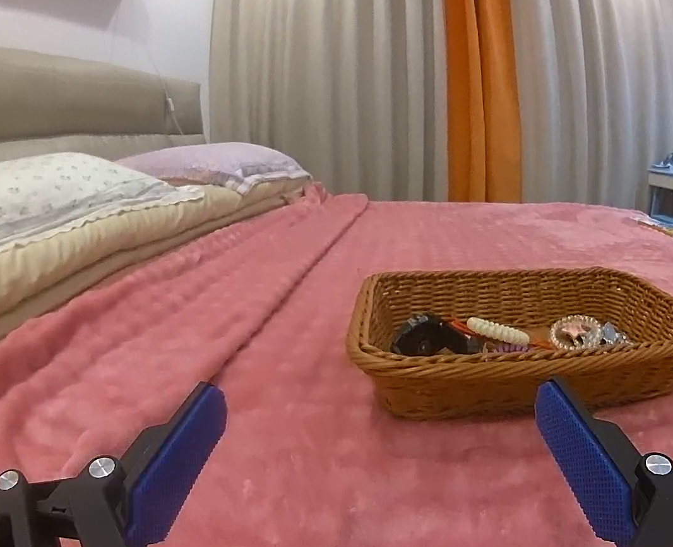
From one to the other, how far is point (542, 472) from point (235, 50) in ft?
8.003

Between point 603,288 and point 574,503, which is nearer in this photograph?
point 574,503

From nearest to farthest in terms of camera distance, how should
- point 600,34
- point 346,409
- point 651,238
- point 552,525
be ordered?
1. point 552,525
2. point 346,409
3. point 651,238
4. point 600,34

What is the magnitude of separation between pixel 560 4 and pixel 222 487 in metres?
2.538

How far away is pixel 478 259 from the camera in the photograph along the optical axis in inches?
24.91

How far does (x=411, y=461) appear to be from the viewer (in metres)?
0.211

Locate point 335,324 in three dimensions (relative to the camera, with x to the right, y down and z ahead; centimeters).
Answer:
(-0.1, 5.4, 41.0)

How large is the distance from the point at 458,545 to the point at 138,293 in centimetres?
43.3

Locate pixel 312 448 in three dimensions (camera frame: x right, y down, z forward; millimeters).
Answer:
(-17, 110, 228)

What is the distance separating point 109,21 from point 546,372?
1829 millimetres

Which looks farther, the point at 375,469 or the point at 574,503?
the point at 375,469

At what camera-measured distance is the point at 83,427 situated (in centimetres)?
21.7

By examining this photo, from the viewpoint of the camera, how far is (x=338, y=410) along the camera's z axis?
0.266 m

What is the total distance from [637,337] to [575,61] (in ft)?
6.938

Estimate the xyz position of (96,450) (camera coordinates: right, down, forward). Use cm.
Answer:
(-14.6, 10.3, 18.3)

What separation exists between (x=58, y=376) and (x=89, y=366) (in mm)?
36

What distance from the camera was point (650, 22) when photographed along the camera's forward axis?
140.9 cm

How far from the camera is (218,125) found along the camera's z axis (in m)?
2.155

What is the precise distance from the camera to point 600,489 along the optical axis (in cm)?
6.1

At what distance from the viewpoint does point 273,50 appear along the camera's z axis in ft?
6.437

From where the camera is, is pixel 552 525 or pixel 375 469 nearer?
pixel 552 525

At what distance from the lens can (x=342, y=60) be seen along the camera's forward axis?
6.233 feet

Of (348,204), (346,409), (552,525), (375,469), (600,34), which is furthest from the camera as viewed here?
(600,34)
